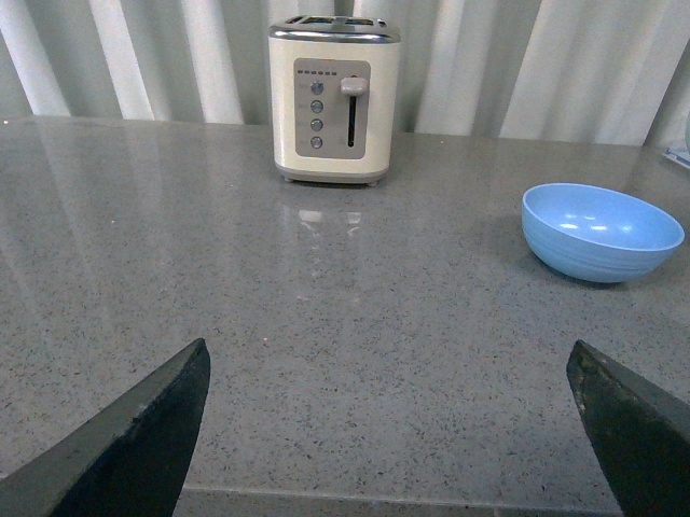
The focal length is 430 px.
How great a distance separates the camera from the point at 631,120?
776 mm

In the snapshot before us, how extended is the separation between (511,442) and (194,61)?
762 millimetres

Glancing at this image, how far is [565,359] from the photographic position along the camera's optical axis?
31.0 centimetres

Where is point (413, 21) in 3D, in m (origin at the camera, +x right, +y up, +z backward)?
(0.114, 0.403, -0.705)

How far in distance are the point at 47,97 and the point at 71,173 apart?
0.347m

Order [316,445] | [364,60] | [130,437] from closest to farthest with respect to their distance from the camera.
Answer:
[130,437] < [316,445] < [364,60]

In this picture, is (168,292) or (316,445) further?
(168,292)

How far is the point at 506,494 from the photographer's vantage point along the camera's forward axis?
0.223 meters

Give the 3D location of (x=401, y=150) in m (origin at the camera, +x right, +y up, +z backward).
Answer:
(0.096, 0.193, -0.723)

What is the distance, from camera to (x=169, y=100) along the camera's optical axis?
2.626 ft

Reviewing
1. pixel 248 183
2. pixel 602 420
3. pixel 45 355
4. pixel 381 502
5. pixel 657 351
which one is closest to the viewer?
pixel 602 420

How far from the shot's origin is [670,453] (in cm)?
7.4

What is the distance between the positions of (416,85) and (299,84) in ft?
1.169

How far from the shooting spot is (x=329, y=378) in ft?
0.940

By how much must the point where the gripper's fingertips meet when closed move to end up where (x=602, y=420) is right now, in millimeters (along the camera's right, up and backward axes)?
(45, -11, 13)

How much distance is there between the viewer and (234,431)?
0.250m

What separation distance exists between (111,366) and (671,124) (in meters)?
0.967

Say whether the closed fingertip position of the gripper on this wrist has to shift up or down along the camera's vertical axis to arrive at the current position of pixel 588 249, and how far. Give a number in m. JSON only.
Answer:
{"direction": "up", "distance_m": 0.034}

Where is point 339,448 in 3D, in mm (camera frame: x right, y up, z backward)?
(-3, -104, -242)

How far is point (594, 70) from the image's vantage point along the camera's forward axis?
734 millimetres

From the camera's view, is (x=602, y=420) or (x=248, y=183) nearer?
(x=602, y=420)

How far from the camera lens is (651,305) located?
1.213 ft

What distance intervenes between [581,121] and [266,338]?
29.75 inches

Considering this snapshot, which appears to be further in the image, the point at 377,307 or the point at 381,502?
the point at 377,307

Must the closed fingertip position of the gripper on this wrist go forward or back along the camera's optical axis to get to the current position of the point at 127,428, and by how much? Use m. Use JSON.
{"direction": "back", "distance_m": 0.033}

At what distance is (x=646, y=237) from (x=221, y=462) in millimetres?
413

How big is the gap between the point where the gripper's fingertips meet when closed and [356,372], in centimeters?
19.7
